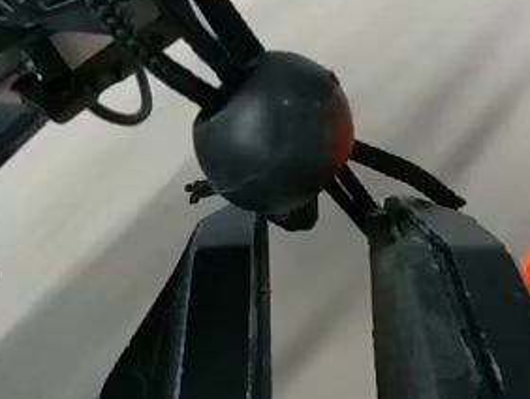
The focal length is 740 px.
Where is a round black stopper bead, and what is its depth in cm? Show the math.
Position in the image: (275, 136)
Endpoints: (222, 197), (335, 76)
Apparent size = √((335 - 222)² + (197 - 76)²) = 166 px
True size ≈ 2.1 cm
Depth = focal length · true size / apparent size = 740 · 2.1 / 166 = 9.4 cm
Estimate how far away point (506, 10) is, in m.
0.35
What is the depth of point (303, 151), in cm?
8.9
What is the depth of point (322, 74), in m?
0.09
